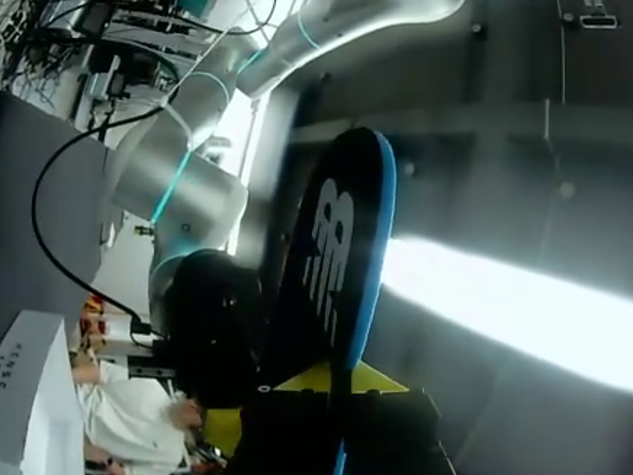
Q: The surface at (x=324, y=100) is how far from the camera?
Options: 15.1 feet | 33.0 feet
A: 15.1 feet
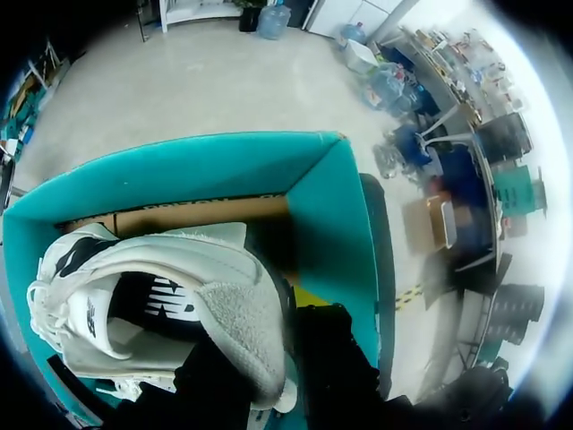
Q: The surface at (x=423, y=137) is how far from the camera?
Options: 4.3 feet | 2.1 feet | 0.5 feet | 1.0 feet
A: 4.3 feet
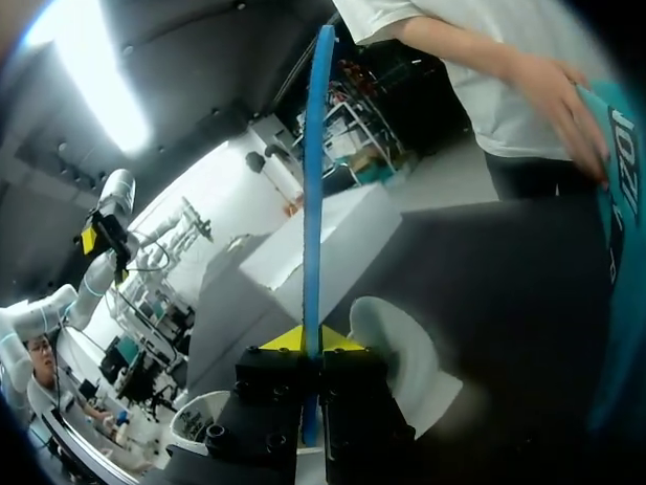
Q: The surface at (x=282, y=210) is how far from the camera?
Options: 3.3 feet | 35.6 feet | 16.2 feet | 7.4 feet
A: 16.2 feet
